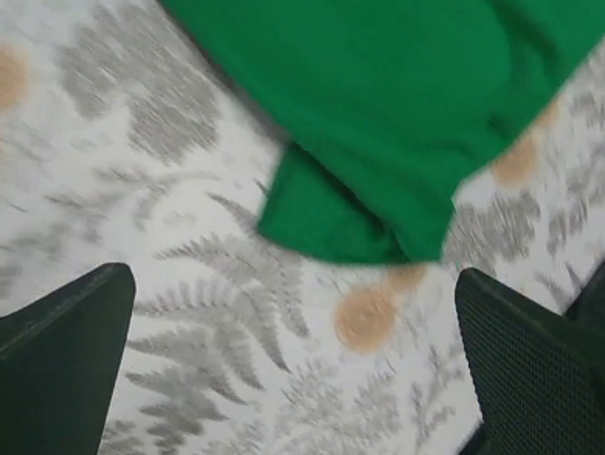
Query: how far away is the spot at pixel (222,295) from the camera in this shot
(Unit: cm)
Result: 33.4 cm
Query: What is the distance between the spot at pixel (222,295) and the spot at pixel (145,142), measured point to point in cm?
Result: 9.2 cm
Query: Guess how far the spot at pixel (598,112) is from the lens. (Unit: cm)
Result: 42.7 cm
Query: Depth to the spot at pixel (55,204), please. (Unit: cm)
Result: 30.0 cm
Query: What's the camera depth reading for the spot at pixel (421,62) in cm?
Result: 34.9 cm
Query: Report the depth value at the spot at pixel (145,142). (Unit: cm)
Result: 31.4 cm
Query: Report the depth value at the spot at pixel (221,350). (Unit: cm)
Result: 33.6 cm
